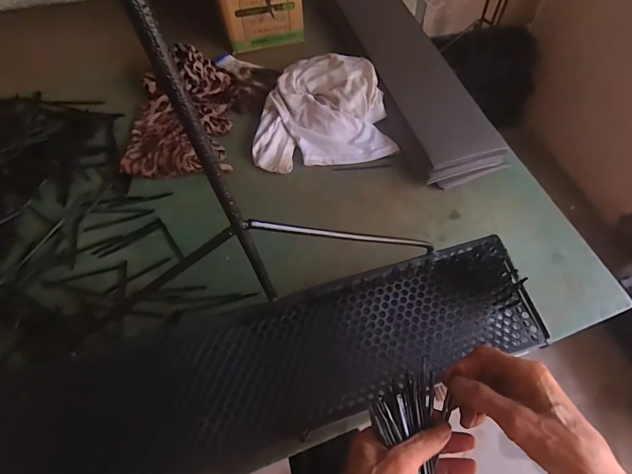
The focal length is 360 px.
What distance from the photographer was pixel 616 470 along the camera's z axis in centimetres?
23.6

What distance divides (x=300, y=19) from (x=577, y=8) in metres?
1.055

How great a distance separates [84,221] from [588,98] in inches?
61.16

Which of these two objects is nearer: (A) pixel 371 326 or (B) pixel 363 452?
(B) pixel 363 452

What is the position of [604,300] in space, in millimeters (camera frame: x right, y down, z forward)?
(439, 97, 499)

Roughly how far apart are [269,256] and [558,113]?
142.5 cm

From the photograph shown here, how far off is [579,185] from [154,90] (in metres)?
1.501

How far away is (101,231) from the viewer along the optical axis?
1.927 ft

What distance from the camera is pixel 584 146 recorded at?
4.146ft

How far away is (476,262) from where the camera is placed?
438mm

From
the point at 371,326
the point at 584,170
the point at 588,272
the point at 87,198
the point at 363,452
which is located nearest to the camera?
the point at 363,452

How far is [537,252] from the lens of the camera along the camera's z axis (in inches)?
21.80

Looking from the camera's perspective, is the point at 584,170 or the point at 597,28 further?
the point at 584,170

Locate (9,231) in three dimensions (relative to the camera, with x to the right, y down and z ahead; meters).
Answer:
(-0.443, -0.008, 0.579)

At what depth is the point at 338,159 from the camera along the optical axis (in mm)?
642

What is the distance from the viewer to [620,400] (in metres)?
0.958

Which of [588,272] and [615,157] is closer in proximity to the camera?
[588,272]

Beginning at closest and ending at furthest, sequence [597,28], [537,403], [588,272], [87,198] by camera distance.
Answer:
[537,403] → [588,272] → [87,198] → [597,28]

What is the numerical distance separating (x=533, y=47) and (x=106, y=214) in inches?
60.11

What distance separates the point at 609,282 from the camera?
512 mm

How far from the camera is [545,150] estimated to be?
4.723ft

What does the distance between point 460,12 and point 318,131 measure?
953mm

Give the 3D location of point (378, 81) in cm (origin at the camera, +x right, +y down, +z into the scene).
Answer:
(12.2, -29.6, 67.6)
